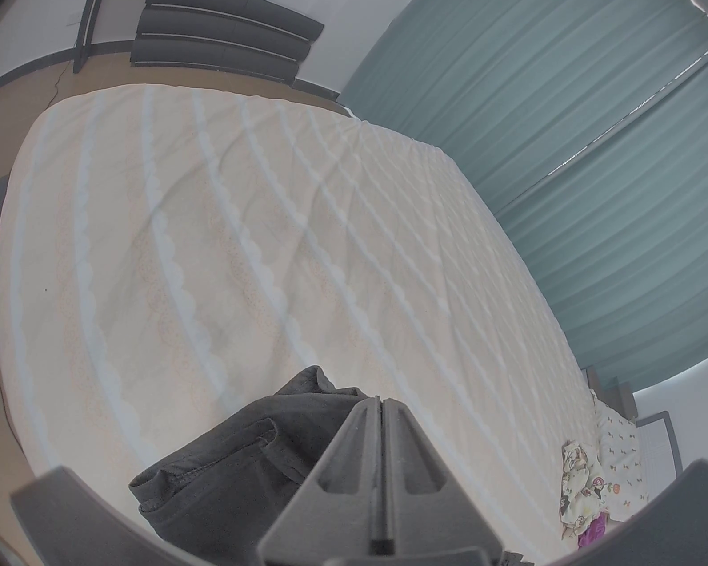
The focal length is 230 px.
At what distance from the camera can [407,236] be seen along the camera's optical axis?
0.408 meters

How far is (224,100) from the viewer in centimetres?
30.0

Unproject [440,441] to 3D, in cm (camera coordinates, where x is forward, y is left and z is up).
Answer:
(23.5, -10.2, -19.7)

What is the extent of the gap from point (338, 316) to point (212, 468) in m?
0.179

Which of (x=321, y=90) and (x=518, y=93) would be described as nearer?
(x=518, y=93)

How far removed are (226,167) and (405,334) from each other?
31.6 centimetres

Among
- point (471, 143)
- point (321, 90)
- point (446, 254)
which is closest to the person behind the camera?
point (446, 254)

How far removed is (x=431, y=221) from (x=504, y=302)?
0.301m

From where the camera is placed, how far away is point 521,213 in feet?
3.794

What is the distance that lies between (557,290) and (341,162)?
1.508 m

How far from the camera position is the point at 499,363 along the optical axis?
383 mm

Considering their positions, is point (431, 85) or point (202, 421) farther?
point (431, 85)

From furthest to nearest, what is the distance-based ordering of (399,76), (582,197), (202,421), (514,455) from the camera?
1. (399,76)
2. (582,197)
3. (514,455)
4. (202,421)

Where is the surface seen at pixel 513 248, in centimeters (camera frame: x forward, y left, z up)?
(93.5, -75.5, 16.7)

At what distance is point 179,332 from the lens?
0.521 ft

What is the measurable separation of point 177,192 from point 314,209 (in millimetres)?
170

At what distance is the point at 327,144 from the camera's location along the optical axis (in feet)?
1.373

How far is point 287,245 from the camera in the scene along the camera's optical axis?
256mm

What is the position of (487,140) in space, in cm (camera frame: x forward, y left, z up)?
(116.2, -82.1, 90.9)

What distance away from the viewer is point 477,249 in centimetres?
59.7

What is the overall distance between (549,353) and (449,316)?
60.2 cm

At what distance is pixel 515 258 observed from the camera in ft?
2.859

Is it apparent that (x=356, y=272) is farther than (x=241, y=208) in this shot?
Yes
